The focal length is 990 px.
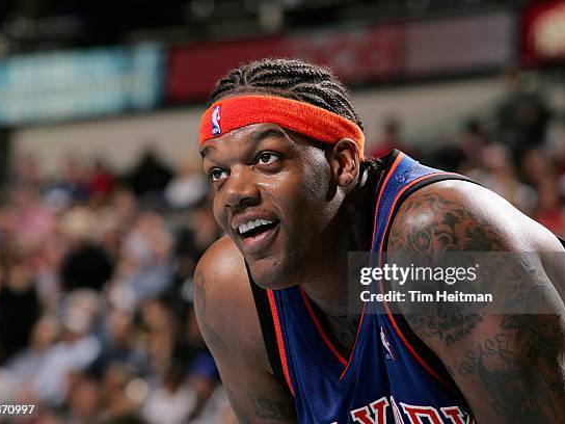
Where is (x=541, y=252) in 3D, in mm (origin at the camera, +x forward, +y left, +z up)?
(2220, -584, -90)

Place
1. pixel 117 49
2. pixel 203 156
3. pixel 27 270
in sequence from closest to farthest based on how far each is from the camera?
pixel 203 156, pixel 27 270, pixel 117 49

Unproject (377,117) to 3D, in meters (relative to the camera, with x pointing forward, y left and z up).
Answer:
(9.78, -0.94, 0.93)

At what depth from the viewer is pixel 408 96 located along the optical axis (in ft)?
31.7

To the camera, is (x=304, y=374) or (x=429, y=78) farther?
(x=429, y=78)

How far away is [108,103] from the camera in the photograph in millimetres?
11494

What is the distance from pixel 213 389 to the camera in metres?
5.90

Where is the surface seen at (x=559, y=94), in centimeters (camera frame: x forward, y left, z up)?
(875, -246, 105)

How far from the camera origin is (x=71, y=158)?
10.9 metres

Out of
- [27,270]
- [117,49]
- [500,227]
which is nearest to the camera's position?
[500,227]

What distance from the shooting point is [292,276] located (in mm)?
2377

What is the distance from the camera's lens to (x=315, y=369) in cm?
253

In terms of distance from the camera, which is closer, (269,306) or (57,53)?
(269,306)

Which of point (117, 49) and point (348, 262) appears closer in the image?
point (348, 262)

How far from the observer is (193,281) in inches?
111

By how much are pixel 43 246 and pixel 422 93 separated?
3.92m

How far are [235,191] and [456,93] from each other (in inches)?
290

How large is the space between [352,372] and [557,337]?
1.92ft

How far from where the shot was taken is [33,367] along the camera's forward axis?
7587 mm

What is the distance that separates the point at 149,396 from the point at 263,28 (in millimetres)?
5004

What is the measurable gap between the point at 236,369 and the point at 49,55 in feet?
31.6

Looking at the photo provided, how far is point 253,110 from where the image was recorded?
233cm

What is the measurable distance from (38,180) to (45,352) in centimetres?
396
